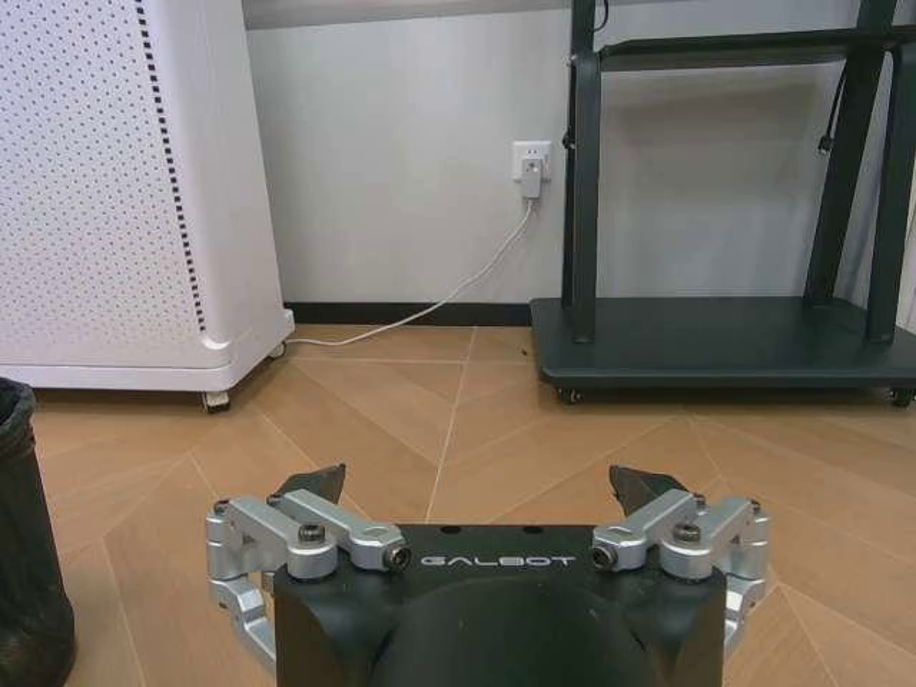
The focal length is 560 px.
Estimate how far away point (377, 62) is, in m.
1.222
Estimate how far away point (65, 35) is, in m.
0.778
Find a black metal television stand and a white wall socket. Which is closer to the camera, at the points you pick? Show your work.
Black metal television stand: pixel (812, 339), depth ≈ 101.8 cm
White wall socket: pixel (523, 149), depth ≈ 124.6 cm
Comparison: 101.8 < 124.6
Closer to the camera: black metal television stand
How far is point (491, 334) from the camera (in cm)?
135.8
